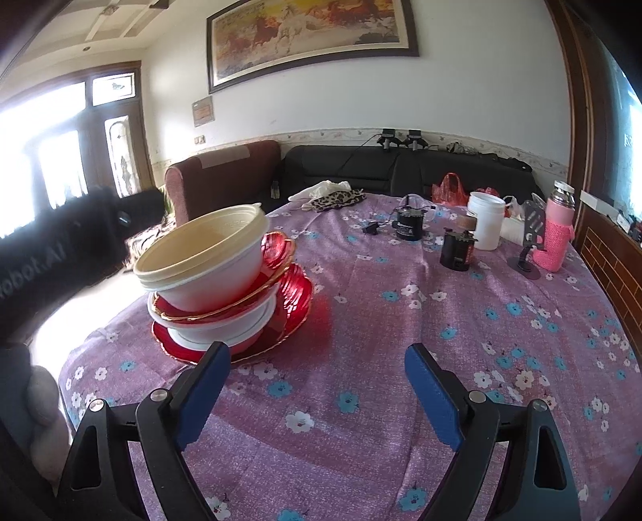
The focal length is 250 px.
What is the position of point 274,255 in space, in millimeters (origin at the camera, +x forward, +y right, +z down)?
(252, -43, -23)

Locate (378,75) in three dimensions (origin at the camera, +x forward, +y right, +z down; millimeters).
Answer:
(1262, 432, -1417)

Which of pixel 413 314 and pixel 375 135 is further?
pixel 375 135

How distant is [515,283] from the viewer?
0.33 meters

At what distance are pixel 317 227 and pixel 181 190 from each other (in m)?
1.05

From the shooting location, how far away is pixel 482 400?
0.06 meters

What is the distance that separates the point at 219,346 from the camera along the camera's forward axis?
4.15 inches

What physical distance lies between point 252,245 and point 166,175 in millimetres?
1395

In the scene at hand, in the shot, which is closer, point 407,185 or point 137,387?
point 137,387

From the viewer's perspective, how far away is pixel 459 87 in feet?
3.54

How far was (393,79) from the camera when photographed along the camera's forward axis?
48.77 inches

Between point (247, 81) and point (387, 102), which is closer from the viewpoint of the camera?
point (387, 102)

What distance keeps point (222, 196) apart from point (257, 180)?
1.129 feet

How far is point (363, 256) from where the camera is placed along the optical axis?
0.43 metres

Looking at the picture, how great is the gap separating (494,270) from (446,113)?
59.26 inches

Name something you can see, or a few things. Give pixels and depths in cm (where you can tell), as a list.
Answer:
- leopard-print cloth (337, 200): 66.4 cm
- red bag (450, 188): 101.4 cm
- pink-sleeved flask (558, 237)
- white jar (486, 225): 40.4 cm

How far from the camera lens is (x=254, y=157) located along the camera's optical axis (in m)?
1.58

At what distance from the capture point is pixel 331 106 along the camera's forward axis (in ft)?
5.02
